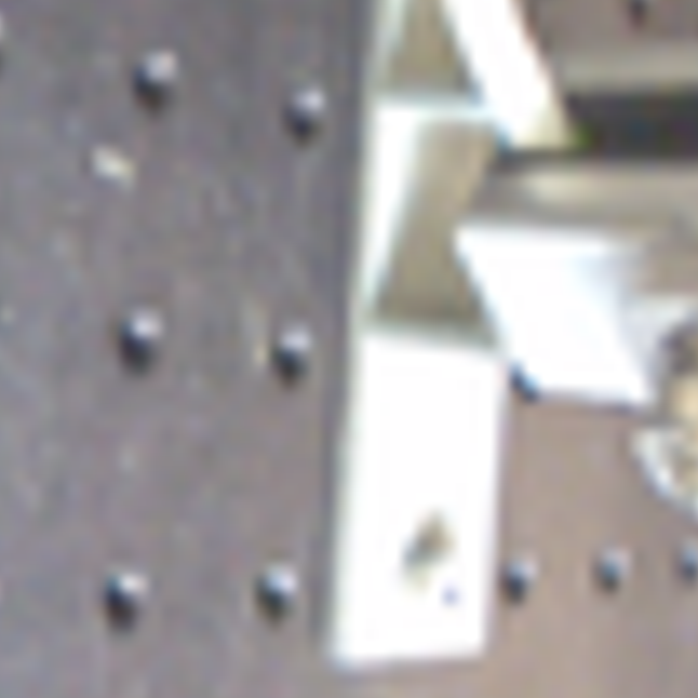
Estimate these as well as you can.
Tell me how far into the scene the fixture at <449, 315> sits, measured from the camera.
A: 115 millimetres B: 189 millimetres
B
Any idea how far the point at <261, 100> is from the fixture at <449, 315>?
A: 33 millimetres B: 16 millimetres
A
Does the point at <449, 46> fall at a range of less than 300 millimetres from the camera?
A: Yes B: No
A
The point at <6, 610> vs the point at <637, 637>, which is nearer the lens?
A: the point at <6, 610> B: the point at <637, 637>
A
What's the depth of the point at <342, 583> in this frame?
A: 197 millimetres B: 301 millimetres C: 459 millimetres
A
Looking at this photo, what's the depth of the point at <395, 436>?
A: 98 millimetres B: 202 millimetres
B
